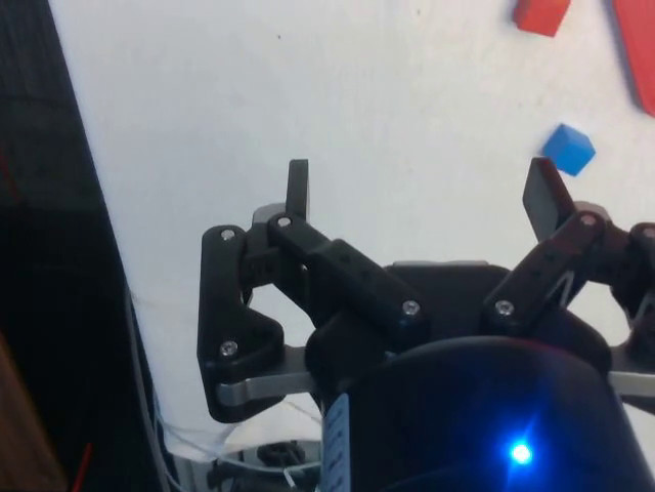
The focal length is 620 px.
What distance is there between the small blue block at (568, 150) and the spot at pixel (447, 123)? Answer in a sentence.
The distance from the small blue block at (568, 150) to the spot at pixel (447, 123) is 0.105 meters.

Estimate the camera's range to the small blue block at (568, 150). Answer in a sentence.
The small blue block at (568, 150) is at a depth of 0.538 meters.

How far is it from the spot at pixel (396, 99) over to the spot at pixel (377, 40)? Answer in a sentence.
The vector from the spot at pixel (396, 99) to the spot at pixel (377, 40) has a length of 0.055 meters.

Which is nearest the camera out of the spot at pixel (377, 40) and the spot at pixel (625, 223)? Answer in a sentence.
Of the spot at pixel (377, 40) and the spot at pixel (625, 223), the lower depth value goes to the spot at pixel (377, 40).

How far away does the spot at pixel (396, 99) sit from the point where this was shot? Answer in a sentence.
The picture puts the spot at pixel (396, 99) at a depth of 0.543 meters.

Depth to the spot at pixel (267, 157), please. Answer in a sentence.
From the look of it, the spot at pixel (267, 157) is 0.584 meters from the camera.

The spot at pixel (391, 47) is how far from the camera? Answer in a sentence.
Measured from the camera, the spot at pixel (391, 47) is 0.513 meters away.

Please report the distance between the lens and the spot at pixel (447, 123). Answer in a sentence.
Measured from the camera, the spot at pixel (447, 123) is 0.556 meters away.

